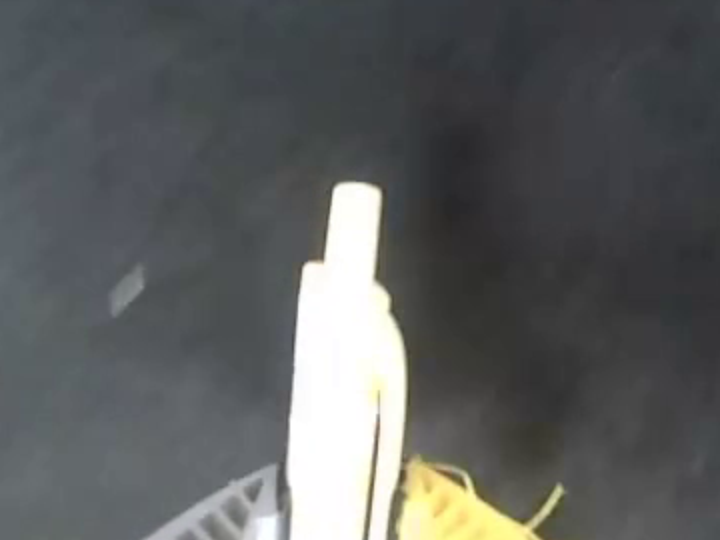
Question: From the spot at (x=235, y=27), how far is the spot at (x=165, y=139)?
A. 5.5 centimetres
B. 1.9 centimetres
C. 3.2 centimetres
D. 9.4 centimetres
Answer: B.

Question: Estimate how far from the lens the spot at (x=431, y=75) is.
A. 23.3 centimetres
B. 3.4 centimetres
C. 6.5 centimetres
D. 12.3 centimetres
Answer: D.

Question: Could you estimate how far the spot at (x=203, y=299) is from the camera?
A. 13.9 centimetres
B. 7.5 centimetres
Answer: A.

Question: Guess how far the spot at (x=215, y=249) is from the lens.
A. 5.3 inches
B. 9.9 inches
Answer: A.

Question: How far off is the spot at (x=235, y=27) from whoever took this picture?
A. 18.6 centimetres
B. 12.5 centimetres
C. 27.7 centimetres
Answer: B.

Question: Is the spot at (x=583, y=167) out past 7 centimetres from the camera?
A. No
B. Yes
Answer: B.

